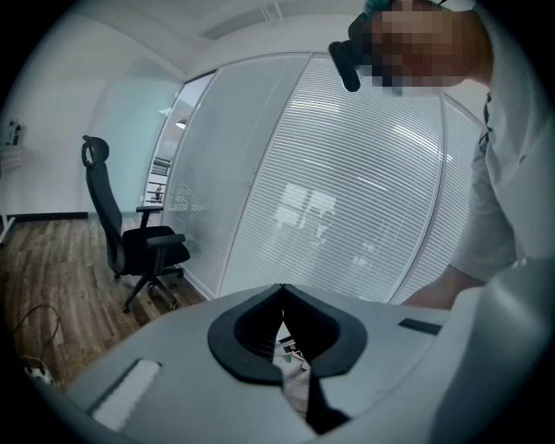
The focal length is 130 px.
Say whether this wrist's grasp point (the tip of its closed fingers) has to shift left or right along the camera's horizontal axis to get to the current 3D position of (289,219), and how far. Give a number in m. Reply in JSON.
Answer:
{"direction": "right", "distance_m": 0.054}

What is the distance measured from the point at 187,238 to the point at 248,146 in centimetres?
101.4

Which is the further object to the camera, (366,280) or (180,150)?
(180,150)

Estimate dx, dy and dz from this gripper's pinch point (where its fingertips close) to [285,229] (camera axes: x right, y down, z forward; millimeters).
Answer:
(33, -1, 677)

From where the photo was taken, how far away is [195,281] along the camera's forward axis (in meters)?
1.12

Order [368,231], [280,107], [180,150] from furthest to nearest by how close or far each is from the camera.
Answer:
[180,150] → [280,107] → [368,231]

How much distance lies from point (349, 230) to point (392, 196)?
12.13 inches

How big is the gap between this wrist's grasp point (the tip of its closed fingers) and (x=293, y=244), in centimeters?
67.6

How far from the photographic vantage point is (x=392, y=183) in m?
0.57

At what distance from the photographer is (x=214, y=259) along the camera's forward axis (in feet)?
3.29

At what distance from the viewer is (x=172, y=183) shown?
119.7 centimetres

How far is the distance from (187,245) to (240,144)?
3.470 ft

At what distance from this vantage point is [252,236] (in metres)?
0.86

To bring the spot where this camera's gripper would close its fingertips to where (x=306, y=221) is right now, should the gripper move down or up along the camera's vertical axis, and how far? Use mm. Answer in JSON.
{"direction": "up", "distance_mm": 49}

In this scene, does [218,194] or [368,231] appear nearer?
[368,231]

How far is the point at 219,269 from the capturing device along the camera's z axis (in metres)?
0.99

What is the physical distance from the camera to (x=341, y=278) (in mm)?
686

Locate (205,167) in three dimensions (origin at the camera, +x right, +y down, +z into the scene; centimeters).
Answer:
(-62.9, -45.9, 100.0)

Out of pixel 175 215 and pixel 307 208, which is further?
pixel 175 215

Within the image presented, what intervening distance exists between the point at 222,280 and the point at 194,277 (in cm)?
41.8

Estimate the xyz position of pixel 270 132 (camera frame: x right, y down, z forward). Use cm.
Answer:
(-6.0, -60.6, 79.3)

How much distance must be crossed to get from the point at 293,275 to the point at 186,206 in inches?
44.71

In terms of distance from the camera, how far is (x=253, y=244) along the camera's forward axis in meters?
0.87

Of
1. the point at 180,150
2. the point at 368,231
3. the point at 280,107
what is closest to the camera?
the point at 368,231

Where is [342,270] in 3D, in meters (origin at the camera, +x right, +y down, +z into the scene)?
(0.364, 0.290, 0.684)

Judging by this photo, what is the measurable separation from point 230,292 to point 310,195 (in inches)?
38.15

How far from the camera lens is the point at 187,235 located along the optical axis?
1.12m
